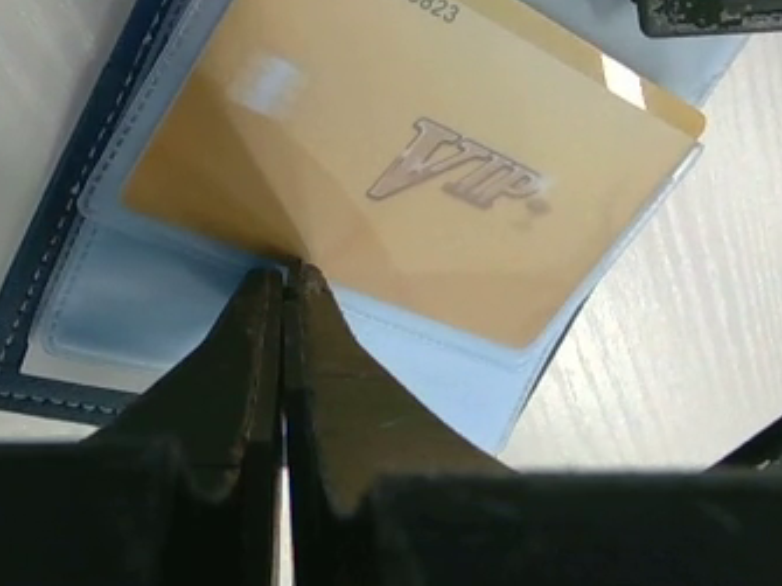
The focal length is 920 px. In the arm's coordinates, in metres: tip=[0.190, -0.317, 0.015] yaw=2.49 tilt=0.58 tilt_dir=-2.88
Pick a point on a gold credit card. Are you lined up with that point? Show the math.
Gold credit card: at (383, 122)
Where the gripper would land: (273, 275)
Gap right in the image ≈ 0.015 m
Gap up in the image ≈ 0.029 m
Image right, in the arm's axes = (cos(yaw), sin(yaw)) = (cos(2.49), sin(2.49)) = (-0.795, 0.606)
Image up, in the arm's axes = (-sin(yaw), cos(yaw)) = (-0.606, -0.795)
Move = gap right · image right + gap up · image up = 0.015 · (-0.795, 0.606) + 0.029 · (-0.606, -0.795) = (-0.029, -0.014) m
Goal = tip + move = (0.190, -0.317) + (-0.029, -0.014) = (0.161, -0.331) m
Length of the move = √((-0.029)² + (-0.014)²) = 0.032 m
Lined up (within 0.02 m)? 0.032 ≥ 0.02, so no
